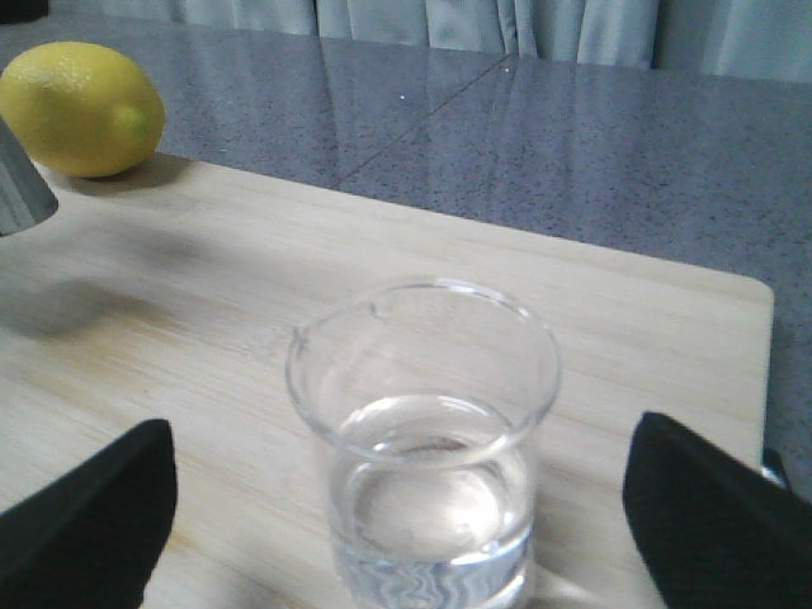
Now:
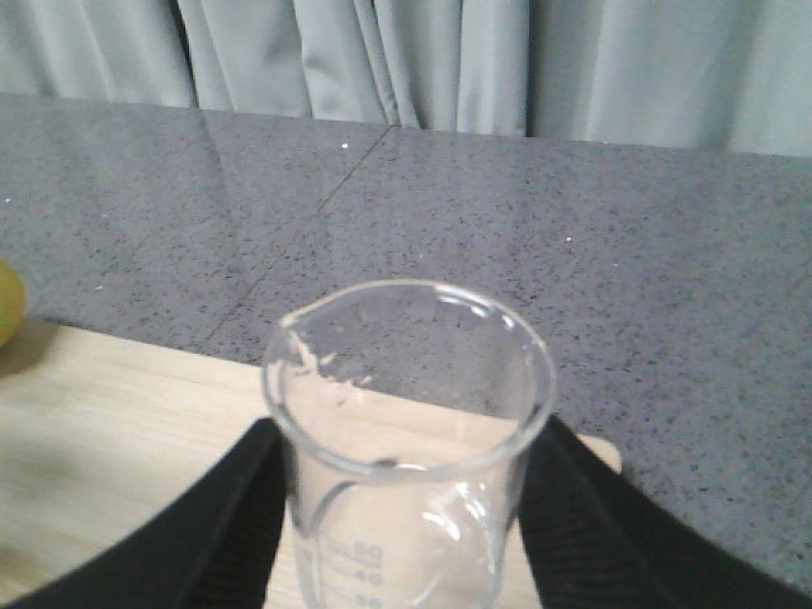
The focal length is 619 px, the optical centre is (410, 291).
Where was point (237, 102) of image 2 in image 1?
[357, 30]
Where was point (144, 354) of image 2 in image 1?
[270, 183]
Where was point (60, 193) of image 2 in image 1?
[188, 85]
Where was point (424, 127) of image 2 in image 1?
[543, 57]
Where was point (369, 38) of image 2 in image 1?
out of view
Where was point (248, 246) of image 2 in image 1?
[365, 132]
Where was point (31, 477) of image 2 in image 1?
[163, 255]
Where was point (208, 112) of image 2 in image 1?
[327, 39]
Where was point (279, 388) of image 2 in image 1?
moved
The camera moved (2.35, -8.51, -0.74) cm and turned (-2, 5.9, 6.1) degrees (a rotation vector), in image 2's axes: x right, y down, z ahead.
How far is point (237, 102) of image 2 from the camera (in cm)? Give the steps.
Same point in image 1: (357, 30)
Lens distortion: small
With the camera's turn undone = (357, 30) rotated by (2, -5.9, -6.1) degrees = (261, 10)
Disparity in y = 10 - 102 = -92 px
Pixels from centre = 10 - 291 = -281 px
Depth = (focal length * move down - pixels from centre * move ahead) / disparity = (619 * (-8.51) - (-281) * (-0.74)) / (-92) = (-5267.69 - 207.94) / (-92) = -5475.63 / (-92) = 59.5 cm
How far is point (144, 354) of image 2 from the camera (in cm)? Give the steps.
Same point in image 1: (270, 183)
Lens distortion: small
With the camera's turn undone = (270, 183) rotated by (2, -5.9, -6.1) degrees = (188, 177)
Disparity in y = 177 - 354 = -177 px
Pixels from centre = 177 - 291 = -114 px
Depth = (focal length * move down - pixels from centre * move ahead) / disparity = (619 * (-8.51) - (-114) * (-0.74)) / (-177) = (-5267.69 - 84.36) / (-177) = -5352.05 / (-177) = 30.2 cm
